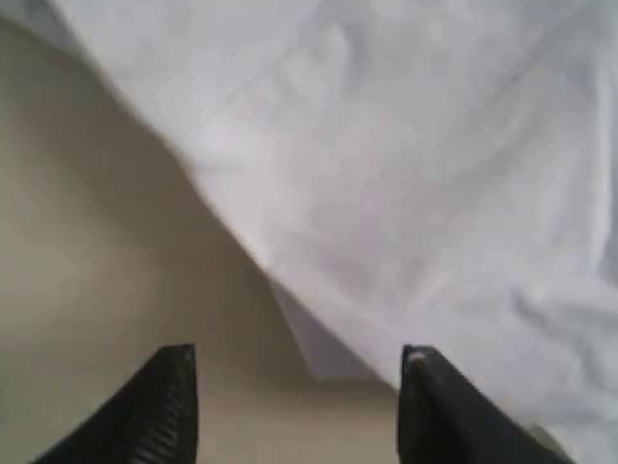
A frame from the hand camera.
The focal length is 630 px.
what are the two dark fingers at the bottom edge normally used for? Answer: They're normally used to grasp and hold objects.
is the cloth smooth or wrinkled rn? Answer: Wrinkled
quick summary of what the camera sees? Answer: A blurry close-up of pale, wrinkled fabric on a plain tan surface, with two dark gripper fingers at the bottom edge.
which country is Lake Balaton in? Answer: Hungary
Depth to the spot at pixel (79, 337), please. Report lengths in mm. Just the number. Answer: 162
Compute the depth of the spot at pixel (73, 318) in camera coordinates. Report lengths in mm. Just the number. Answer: 160
